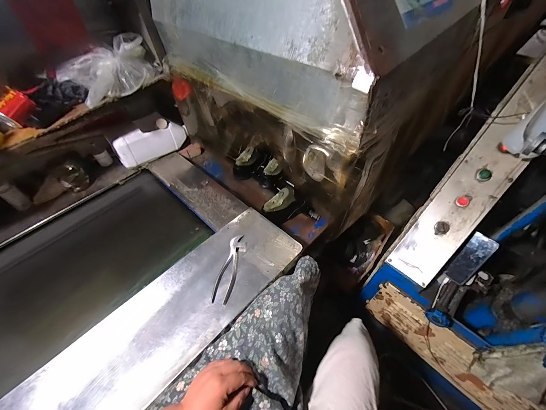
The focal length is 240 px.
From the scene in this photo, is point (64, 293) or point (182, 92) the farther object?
point (182, 92)

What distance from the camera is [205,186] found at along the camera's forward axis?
2.837 feet

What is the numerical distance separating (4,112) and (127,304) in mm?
606

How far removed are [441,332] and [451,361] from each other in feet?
0.426

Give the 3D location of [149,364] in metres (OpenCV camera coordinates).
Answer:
(-0.262, 0.338, 0.503)

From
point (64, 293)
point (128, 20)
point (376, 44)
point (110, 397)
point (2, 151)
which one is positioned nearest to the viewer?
point (376, 44)

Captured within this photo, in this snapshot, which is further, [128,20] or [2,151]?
[128,20]

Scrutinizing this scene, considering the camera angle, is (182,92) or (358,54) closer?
(358,54)

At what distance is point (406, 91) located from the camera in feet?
1.617

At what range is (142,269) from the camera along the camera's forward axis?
790 mm

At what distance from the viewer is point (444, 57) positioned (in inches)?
22.23

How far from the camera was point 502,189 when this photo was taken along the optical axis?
0.642 m

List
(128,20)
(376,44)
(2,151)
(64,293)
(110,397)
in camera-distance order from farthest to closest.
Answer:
(128,20), (64,293), (2,151), (110,397), (376,44)

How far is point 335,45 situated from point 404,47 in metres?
0.128

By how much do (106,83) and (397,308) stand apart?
1.184 metres

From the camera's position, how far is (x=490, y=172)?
650 millimetres

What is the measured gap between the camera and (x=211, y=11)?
55.3 centimetres

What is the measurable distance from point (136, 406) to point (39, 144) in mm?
728

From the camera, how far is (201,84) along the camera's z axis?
748 mm

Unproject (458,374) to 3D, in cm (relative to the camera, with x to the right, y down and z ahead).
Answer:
(63.0, 57.6, 80.6)

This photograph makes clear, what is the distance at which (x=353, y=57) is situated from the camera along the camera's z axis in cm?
38.7

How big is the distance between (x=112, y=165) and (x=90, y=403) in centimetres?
83.9

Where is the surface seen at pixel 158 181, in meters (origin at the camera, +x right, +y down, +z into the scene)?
(-0.451, -0.094, 0.932)
